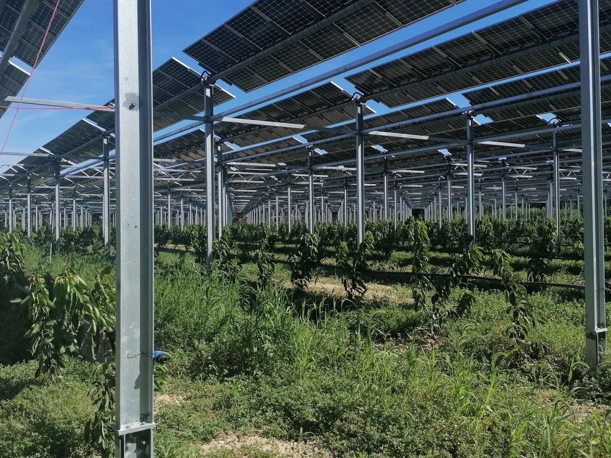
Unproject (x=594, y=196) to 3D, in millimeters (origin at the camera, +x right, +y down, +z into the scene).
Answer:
(2870, -325, 4764)

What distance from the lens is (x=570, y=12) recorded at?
283 inches

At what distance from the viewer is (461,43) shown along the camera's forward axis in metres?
8.44

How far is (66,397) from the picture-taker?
435cm

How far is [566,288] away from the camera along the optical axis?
343 inches

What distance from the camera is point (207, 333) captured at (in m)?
6.06

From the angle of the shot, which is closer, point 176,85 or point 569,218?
point 176,85

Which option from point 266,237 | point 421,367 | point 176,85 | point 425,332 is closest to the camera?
point 421,367

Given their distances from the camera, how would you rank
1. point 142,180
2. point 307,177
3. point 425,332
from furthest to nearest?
point 307,177 > point 425,332 > point 142,180

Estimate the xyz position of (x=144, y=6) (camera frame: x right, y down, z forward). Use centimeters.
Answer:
(-96, -133, 278)

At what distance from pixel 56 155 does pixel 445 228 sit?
1416cm

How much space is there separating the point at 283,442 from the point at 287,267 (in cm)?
1043

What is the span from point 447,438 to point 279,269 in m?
10.1

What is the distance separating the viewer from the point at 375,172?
21.6 meters

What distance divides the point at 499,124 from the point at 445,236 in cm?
543

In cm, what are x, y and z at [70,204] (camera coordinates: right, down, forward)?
(-2120, -225, 4245)

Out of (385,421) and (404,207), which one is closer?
(385,421)

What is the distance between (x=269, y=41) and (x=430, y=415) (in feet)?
23.2

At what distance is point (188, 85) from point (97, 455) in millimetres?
8634

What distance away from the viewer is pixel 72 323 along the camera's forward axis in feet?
13.7

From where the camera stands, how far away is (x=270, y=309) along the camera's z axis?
5.97 metres

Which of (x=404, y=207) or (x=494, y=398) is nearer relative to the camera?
(x=494, y=398)

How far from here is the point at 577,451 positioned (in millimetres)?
3214
